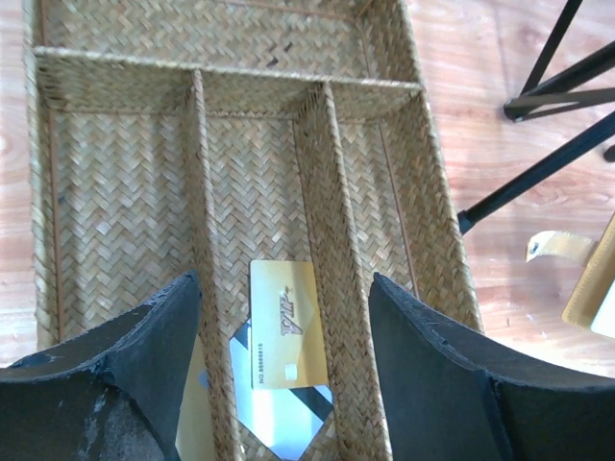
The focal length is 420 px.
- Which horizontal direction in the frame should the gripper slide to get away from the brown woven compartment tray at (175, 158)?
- Right.
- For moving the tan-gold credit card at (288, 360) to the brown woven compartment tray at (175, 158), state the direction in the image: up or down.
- Up.
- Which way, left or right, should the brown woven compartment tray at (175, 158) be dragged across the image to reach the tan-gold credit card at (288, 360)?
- Right.
